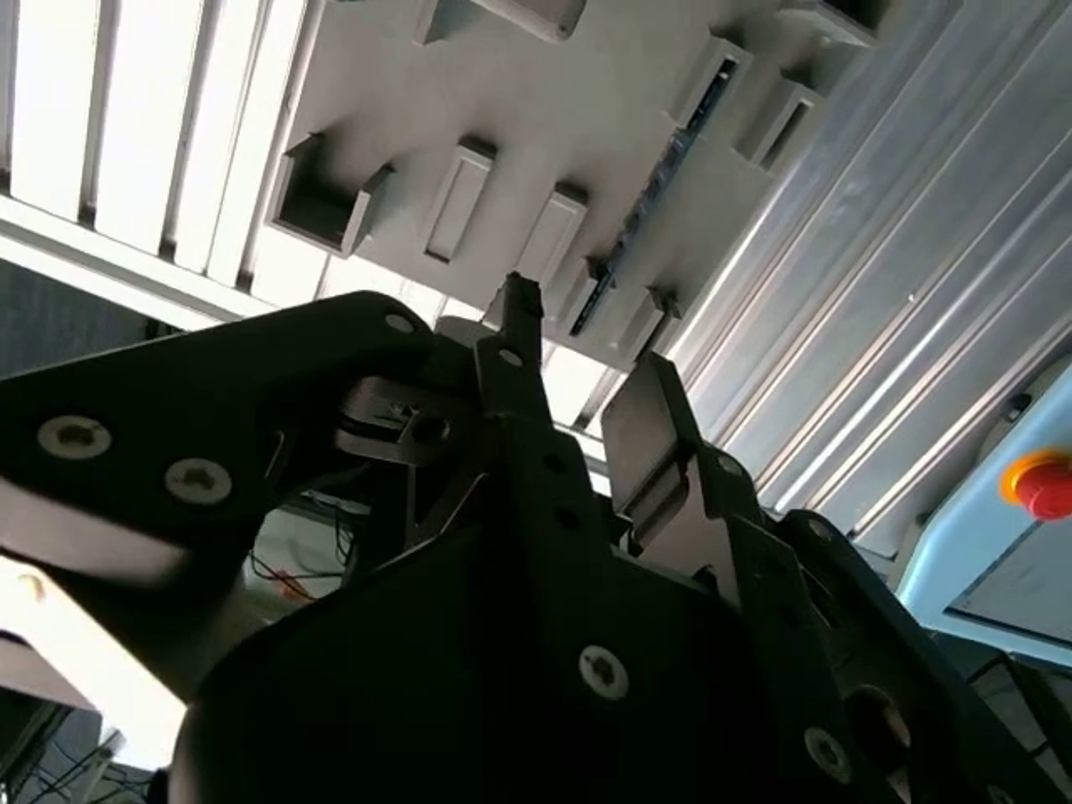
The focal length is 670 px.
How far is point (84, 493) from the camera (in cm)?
6.3
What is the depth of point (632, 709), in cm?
6.6
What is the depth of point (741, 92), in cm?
28.6
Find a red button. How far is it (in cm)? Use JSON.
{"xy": [1044, 486], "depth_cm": 33.3}
